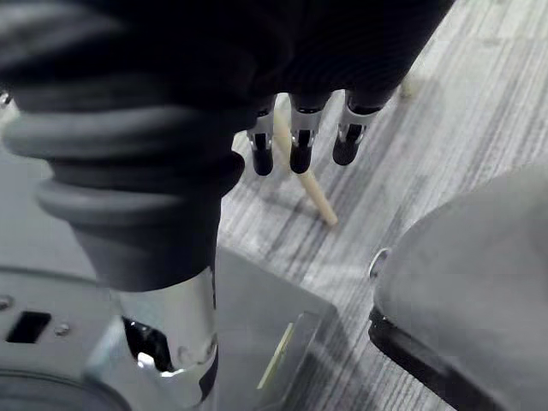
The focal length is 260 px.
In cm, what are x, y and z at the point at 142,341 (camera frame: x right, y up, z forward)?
(-3.3, -3.4, 6.9)

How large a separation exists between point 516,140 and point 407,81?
0.844 feet

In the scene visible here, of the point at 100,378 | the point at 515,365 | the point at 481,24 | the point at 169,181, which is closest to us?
the point at 169,181

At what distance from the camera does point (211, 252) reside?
0.218 feet

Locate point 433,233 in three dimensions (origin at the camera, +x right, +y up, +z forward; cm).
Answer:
(9.1, -1.0, 14.2)

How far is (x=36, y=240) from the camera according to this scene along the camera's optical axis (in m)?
0.113

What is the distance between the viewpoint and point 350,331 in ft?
1.472

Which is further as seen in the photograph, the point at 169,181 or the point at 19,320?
the point at 19,320

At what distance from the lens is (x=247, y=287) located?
24.4 cm

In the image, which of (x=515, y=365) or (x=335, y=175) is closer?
(x=515, y=365)

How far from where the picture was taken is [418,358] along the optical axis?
0.461 ft

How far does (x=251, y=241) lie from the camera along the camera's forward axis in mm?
613

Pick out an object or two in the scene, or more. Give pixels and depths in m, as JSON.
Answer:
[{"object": "pale wooden strip", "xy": [310, 184], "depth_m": 0.427}]

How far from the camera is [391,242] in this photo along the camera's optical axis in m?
0.476

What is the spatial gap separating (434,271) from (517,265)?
33 millimetres

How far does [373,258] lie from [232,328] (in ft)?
1.094

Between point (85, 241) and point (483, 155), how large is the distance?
1.989ft

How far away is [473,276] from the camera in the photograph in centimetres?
12.1
